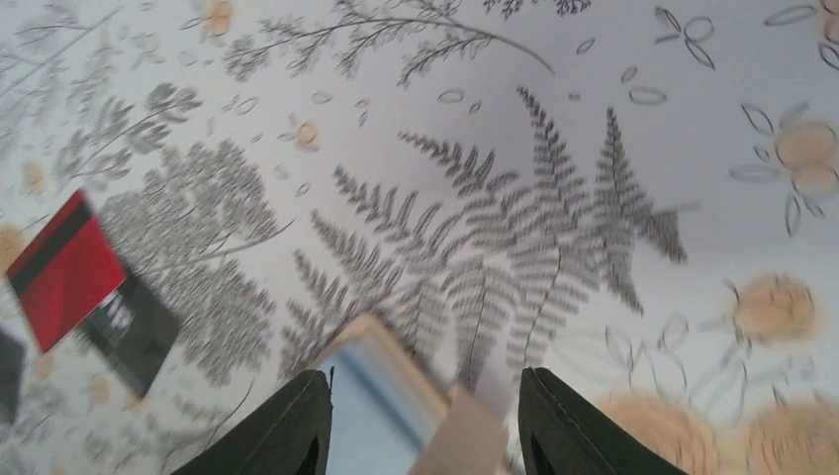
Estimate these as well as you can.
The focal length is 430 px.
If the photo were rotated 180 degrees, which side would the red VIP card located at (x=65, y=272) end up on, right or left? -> right
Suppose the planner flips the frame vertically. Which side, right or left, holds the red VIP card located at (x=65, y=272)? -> left
